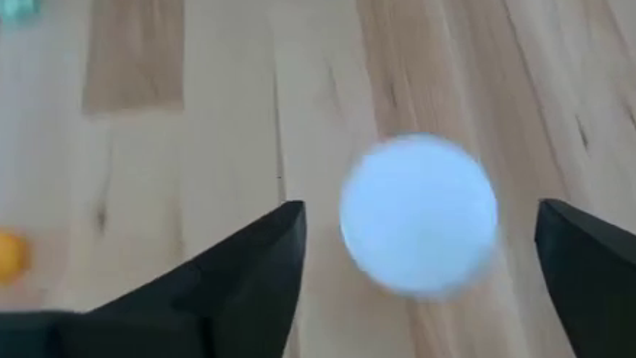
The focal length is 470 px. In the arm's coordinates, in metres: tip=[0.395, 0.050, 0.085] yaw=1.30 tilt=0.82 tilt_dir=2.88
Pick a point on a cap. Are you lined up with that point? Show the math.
Cap: pixel (419, 212)
Going straight down, the gripper lands at: (419, 243)
Offset right in the image ≈ 0.001 m
Offset up in the image ≈ 0.009 m
Image right, in the arm's axes = (cos(yaw), sin(yaw)) = (cos(1.30), sin(1.30)) = (0.267, 0.964)
Image up, in the arm's axes = (-sin(yaw), cos(yaw)) = (-0.964, 0.267)
Move = offset right × image right + offset up × image up = 0.001 × (0.267, 0.964) + 0.009 × (-0.964, 0.267) = (-0.008, 0.003) m
New position = tip + move = (0.395, 0.050) + (-0.008, 0.003) = (0.387, 0.053) m
Distance to move = √((-0.008)² + 0.003²) = 0.009 m
Lined up (within 0.02 m)? 0.009 < 0.02, so yes
